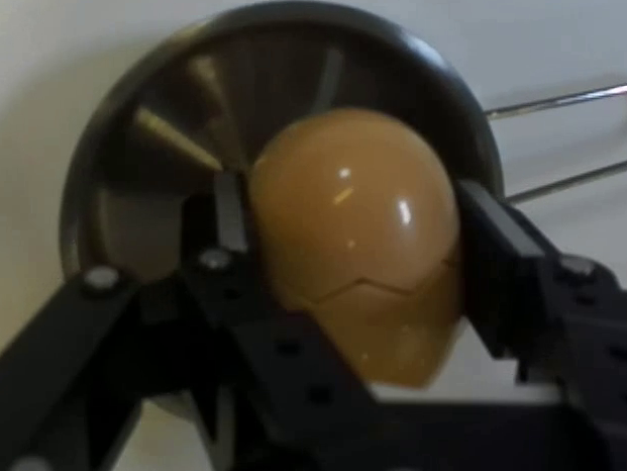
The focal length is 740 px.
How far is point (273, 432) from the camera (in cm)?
8.7
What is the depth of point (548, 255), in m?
0.131
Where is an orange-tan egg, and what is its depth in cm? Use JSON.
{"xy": [351, 180], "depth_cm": 14.5}
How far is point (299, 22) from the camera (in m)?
0.173
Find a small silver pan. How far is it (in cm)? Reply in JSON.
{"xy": [256, 65], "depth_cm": 17.6}
